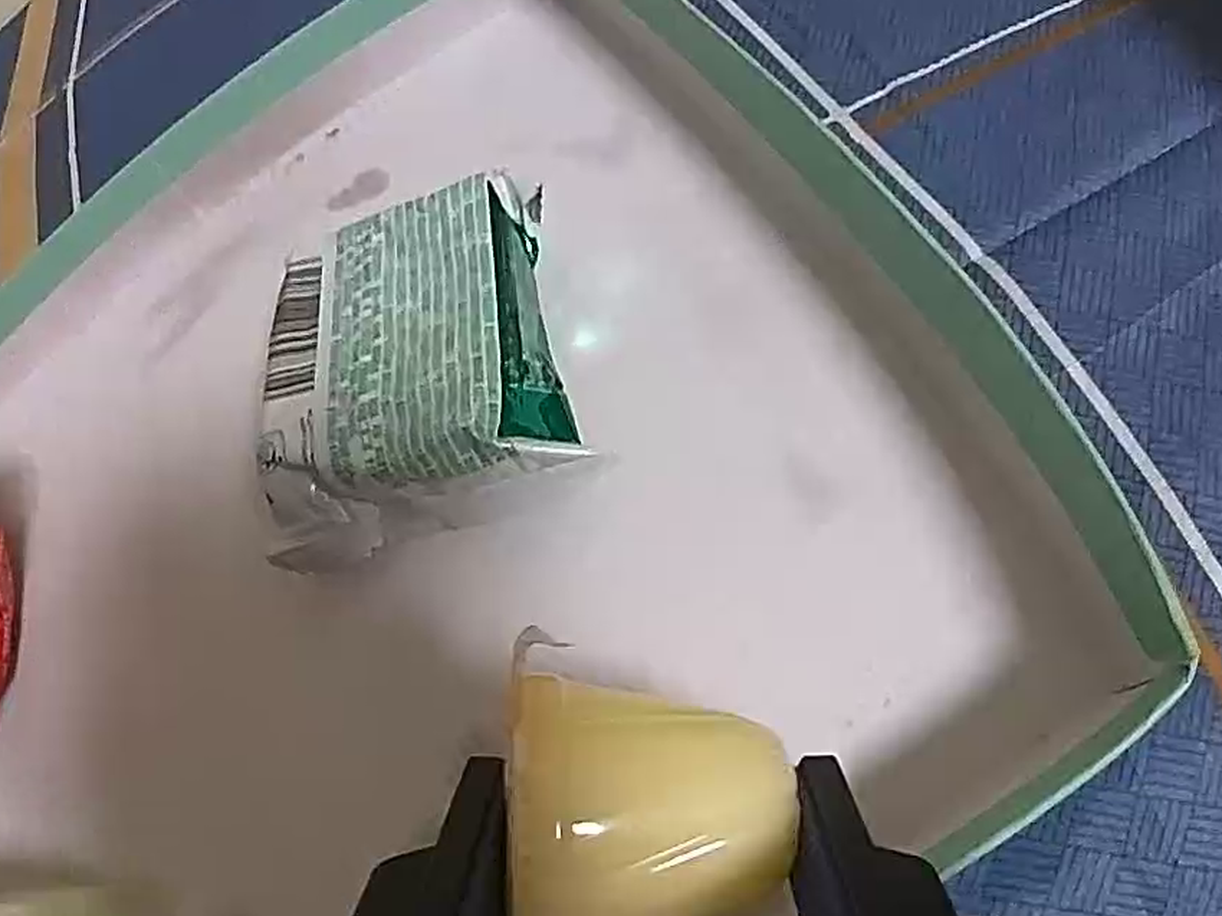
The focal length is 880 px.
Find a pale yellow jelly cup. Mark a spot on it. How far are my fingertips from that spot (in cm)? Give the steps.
Where the fingertips would meet: pixel (648, 798), depth ≈ 12.9 cm
Pale yellow jelly cup: pixel (647, 820), depth ≈ 10.4 cm
Forward = object depth - fingertip depth = 10.4 - 12.9 = -2.5 cm
Right of the fingertips ≈ 0.0 cm
Down from the fingertips ≈ -0.4 cm
Total distance = sqrt(forward^2 + right^2 + down^2) = sqrt((-2.5)^2 + 0.0^2 + (-0.4)^2) = 2.5 cm
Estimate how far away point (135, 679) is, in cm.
18.3
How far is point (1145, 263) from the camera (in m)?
0.151
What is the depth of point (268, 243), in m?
0.205
